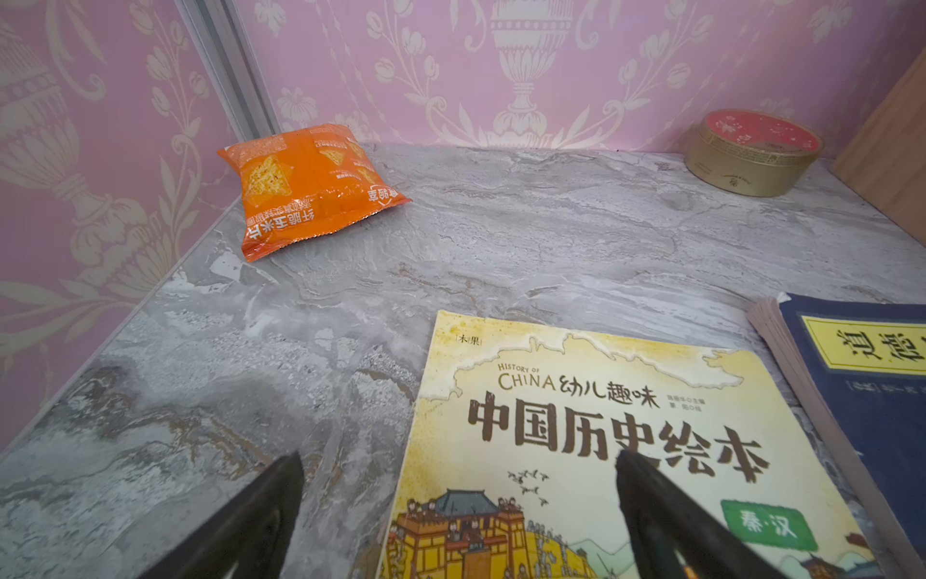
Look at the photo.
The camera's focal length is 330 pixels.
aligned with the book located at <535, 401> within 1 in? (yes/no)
no
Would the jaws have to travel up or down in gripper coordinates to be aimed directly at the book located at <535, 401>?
down
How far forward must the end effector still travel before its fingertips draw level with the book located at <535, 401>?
~2.6 in
